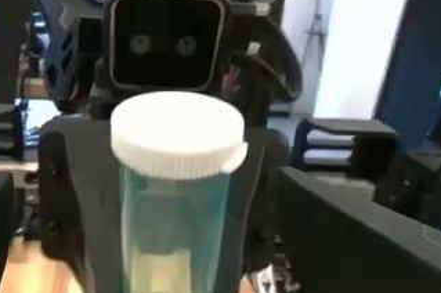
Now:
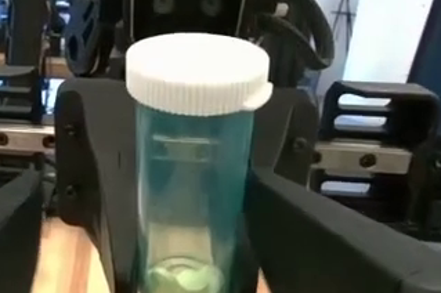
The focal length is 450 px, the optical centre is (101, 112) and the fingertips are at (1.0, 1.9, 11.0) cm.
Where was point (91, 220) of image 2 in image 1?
[74, 255]
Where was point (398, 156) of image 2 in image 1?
[363, 190]
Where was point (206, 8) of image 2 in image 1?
[182, 49]
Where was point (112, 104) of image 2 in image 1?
[94, 143]
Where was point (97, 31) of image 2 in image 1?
[76, 60]
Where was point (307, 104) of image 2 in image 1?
[278, 144]
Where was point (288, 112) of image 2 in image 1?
[260, 152]
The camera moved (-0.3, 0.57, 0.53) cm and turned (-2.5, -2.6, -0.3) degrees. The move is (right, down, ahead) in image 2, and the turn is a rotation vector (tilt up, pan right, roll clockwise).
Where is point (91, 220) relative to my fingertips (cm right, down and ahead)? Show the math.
Match in image 1: (74, 255)
Lens distortion: too large to triangulate
Depth: about 15.9 cm
Right of the camera = (x - centre x) * depth / focal length = (91 - 101) * 15.9 / 450 = -0.4 cm
Down from the camera = (y - centre y) * depth / focal length = (220 - 112) * 15.9 / 450 = 3.8 cm
From the fingertips = (right, down, depth) - fingertips = (-0.4, 3.8, 15.9) - (1.0, 1.9, 11.0) = (-1.4, 1.9, 4.9) cm
Is that point where the fingertips would close? no
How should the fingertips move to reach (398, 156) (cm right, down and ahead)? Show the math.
Match in image 1: (363, 190)
Lens distortion: small, but the parallax is too slight for a reliable depth
Depth: about 16.8 cm
Right of the camera: about 11.3 cm
Down from the camera: about 1.7 cm
From the fingertips = (right, down, depth) - fingertips = (11.3, 1.7, 16.8) - (1.0, 1.9, 11.0) = (10.3, -0.2, 5.8) cm
Is that point where the fingertips would close? no
